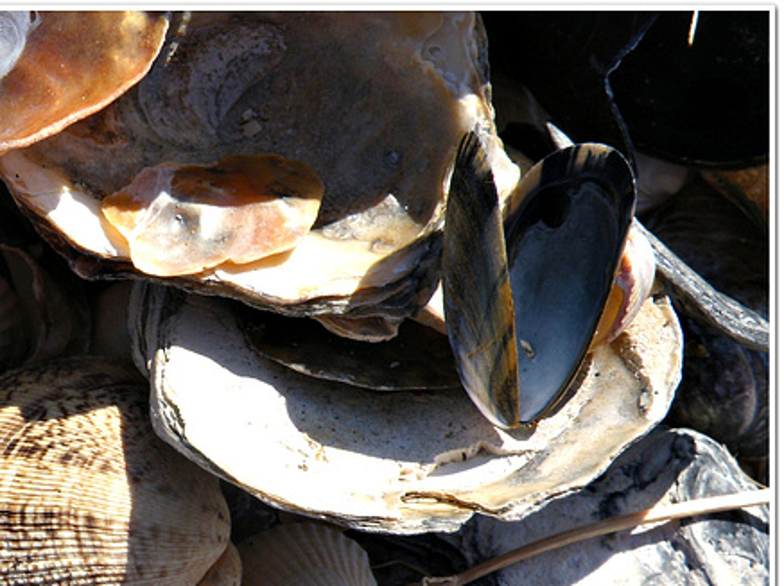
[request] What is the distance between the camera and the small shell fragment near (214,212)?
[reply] The small shell fragment near (214,212) sits about 17.7 centimeters away.
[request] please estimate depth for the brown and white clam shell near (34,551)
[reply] Around 17.3 centimeters.
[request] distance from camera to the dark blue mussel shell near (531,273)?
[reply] Maybe 17.2 centimeters.
